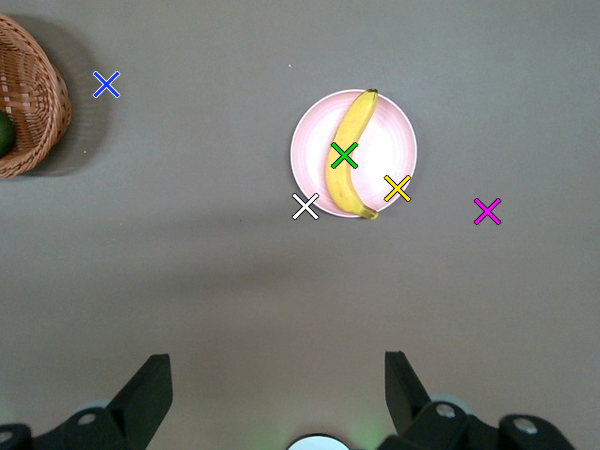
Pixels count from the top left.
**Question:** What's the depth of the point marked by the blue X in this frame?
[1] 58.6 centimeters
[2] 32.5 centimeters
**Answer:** 1

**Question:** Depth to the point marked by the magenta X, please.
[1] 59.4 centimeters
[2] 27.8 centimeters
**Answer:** 1

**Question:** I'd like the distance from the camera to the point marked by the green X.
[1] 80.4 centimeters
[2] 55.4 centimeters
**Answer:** 2

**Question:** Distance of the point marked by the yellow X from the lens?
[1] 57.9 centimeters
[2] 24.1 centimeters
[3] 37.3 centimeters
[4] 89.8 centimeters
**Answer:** 1

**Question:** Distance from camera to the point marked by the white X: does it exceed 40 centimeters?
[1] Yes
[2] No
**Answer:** 1

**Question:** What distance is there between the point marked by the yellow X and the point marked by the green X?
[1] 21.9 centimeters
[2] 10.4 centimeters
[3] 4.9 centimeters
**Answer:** 2

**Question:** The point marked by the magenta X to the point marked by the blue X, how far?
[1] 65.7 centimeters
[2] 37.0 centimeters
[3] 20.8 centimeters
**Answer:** 1

